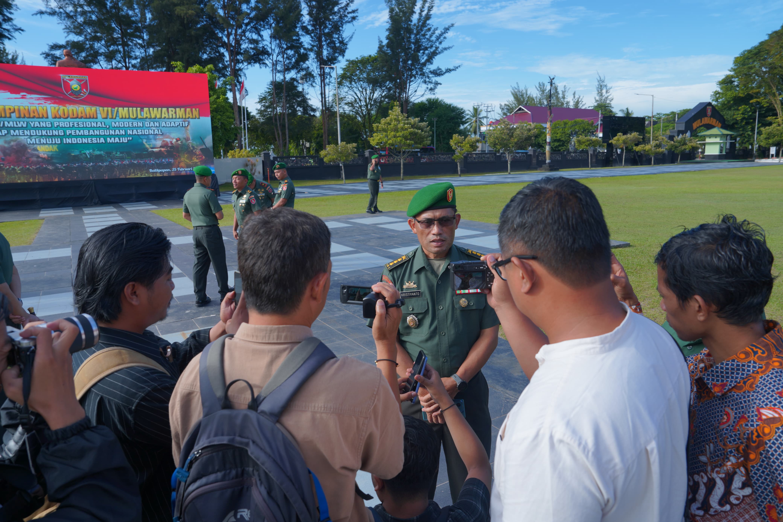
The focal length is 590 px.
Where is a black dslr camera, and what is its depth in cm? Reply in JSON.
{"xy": [28, 344], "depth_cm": 121.5}
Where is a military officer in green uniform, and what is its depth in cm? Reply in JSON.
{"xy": [442, 323], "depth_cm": 227.9}
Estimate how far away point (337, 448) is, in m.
1.25
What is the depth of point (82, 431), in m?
1.24
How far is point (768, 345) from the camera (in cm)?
142.7
